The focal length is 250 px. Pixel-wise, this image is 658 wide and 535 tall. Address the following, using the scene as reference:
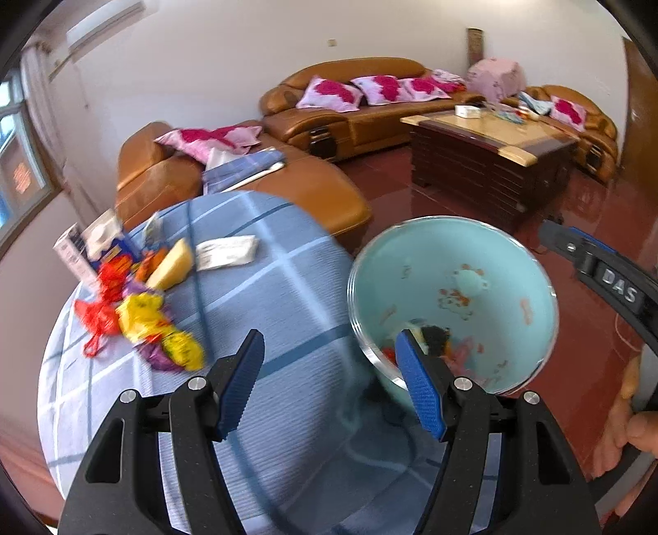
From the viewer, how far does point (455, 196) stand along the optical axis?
1.254 m

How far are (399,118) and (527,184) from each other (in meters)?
1.288

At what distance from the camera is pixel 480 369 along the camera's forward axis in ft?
1.047

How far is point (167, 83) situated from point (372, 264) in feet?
8.470

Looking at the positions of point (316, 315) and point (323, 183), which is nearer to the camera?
point (316, 315)

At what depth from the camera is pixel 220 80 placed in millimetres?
1718

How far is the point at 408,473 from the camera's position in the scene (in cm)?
18.3

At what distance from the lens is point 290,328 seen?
0.662 ft

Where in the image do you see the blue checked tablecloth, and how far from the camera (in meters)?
(280, 287), 0.236 meters

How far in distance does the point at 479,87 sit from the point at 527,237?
2862mm

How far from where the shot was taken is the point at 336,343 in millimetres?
188

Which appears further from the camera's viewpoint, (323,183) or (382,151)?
(382,151)

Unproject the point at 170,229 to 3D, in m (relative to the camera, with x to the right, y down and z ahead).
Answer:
(-0.284, -0.073, 0.387)

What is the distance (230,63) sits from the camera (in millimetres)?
1648

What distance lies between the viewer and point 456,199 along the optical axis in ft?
4.137

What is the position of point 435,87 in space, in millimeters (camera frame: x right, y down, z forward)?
(1082, -1876, 1924)

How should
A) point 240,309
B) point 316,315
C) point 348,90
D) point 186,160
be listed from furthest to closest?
point 348,90
point 186,160
point 240,309
point 316,315

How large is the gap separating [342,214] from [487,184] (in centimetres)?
77.1
